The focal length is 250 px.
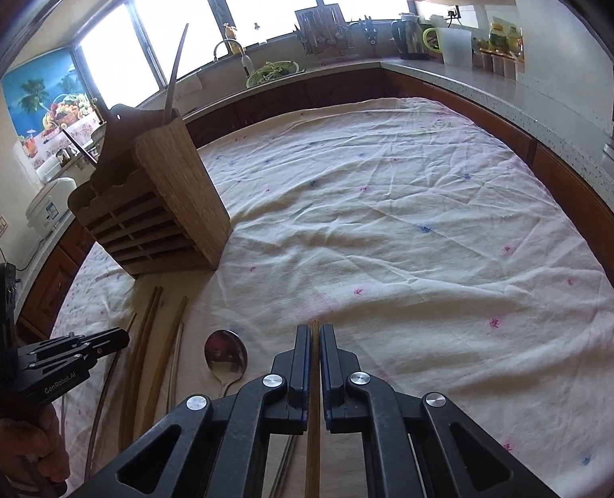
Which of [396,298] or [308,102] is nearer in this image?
[396,298]

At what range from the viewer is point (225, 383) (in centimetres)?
14.0

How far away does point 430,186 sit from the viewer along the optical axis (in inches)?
8.56

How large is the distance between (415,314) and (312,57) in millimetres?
1548

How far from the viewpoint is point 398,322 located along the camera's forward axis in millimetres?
139

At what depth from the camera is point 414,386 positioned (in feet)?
0.36

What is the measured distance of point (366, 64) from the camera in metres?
0.85

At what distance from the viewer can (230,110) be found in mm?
1018

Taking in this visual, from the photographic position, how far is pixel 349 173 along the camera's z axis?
266 millimetres

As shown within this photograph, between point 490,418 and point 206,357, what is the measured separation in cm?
18.0

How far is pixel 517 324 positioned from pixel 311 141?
35.5cm

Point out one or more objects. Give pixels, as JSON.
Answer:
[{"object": "wooden chopstick", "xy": [314, 433]}]

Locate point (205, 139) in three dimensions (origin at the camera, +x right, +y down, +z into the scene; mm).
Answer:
(-527, -576, 1116)

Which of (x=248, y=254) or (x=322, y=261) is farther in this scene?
(x=248, y=254)

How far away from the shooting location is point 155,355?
0.17 meters

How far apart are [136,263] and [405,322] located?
269 millimetres

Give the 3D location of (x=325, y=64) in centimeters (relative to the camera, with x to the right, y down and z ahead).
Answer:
(10.1, -109.0, 114.6)

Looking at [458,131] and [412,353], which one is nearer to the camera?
[412,353]
